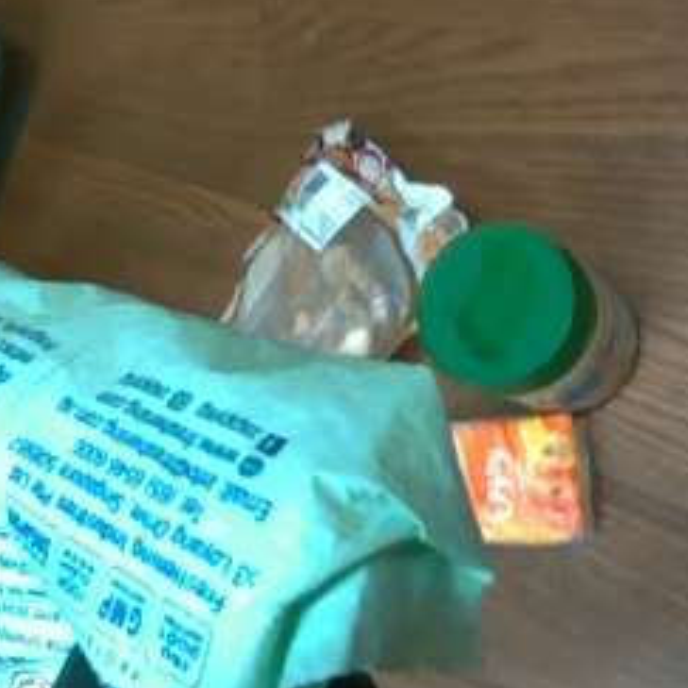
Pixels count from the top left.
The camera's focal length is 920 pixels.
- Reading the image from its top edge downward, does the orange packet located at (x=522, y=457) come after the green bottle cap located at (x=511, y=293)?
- yes
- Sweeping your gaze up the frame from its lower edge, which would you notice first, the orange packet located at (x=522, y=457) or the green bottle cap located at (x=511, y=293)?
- the orange packet
